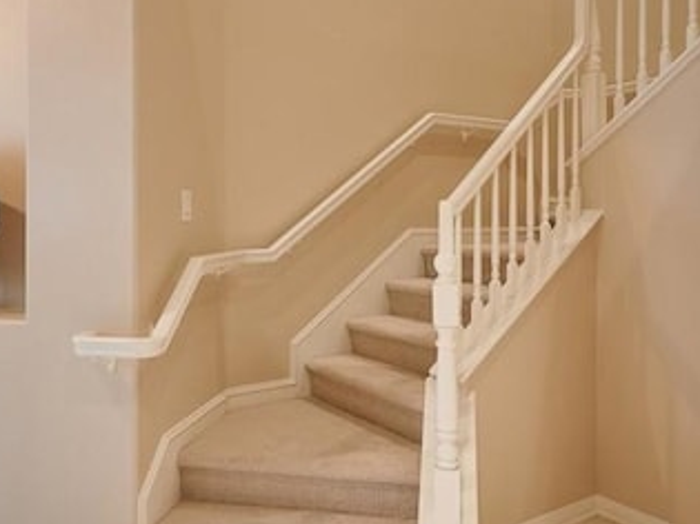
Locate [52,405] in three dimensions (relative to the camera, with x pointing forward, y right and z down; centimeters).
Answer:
(234, -111, 53)

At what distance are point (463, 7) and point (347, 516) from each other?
3062 mm

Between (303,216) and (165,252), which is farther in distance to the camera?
(303,216)

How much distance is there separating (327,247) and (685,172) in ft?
5.76

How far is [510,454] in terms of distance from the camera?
2.66 metres

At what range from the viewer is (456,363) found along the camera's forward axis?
7.14 ft

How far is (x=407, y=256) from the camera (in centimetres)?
373

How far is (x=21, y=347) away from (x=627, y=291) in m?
2.54

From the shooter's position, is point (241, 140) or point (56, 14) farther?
point (241, 140)

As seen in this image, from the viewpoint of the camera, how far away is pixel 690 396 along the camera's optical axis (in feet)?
8.81

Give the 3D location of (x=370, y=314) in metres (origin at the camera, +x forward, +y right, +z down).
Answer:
(3.59, 0.11, 0.28)

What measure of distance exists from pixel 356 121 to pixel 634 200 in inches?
59.7

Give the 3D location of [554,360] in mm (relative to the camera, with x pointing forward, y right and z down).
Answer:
(2810, 890, 421)

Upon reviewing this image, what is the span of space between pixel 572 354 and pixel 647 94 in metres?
1.19

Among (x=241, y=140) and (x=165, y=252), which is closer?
(x=165, y=252)

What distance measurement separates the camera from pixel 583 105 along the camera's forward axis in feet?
9.88

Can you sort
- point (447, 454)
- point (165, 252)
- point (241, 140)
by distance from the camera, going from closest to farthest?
1. point (447, 454)
2. point (165, 252)
3. point (241, 140)

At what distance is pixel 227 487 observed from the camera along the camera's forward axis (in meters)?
2.60

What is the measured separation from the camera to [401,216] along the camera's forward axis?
373 centimetres

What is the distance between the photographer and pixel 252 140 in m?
3.19

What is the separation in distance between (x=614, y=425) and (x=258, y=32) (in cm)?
257

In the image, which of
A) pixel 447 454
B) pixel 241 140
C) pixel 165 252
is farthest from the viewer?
pixel 241 140

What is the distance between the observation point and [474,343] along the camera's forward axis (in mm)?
2490
